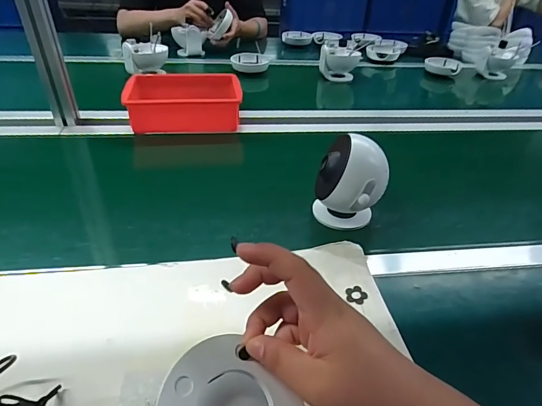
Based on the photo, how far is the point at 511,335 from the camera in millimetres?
420

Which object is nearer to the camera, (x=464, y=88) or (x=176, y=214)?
(x=176, y=214)

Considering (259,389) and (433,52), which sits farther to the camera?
(433,52)

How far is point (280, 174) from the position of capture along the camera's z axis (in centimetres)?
103.7

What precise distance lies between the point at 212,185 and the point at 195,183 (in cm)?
4.6

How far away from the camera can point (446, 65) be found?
4.119ft

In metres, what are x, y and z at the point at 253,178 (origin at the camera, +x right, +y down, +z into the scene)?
(-0.047, -0.066, 1.053)

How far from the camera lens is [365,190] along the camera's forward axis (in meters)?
0.522

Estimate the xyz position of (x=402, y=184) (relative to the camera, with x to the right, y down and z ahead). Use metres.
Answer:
(0.551, -0.076, 1.582)

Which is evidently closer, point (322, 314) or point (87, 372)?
point (322, 314)

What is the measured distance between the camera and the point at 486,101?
50.84 inches

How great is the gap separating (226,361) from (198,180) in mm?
821

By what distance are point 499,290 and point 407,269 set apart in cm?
148.1

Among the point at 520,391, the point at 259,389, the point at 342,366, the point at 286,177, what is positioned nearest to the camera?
the point at 342,366

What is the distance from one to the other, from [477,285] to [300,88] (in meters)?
0.872

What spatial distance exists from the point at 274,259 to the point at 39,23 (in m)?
0.741

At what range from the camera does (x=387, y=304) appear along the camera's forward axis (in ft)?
1.514

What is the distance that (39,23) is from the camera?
71.4 cm

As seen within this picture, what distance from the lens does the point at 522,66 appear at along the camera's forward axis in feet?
4.480

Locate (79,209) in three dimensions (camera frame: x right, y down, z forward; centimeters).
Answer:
(-46.2, 1.6, 94.3)

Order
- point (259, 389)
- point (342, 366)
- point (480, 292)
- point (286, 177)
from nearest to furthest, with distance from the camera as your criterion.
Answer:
point (342, 366)
point (259, 389)
point (480, 292)
point (286, 177)

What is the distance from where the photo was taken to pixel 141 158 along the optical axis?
949 millimetres

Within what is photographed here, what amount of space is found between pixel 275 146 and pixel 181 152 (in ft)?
0.793
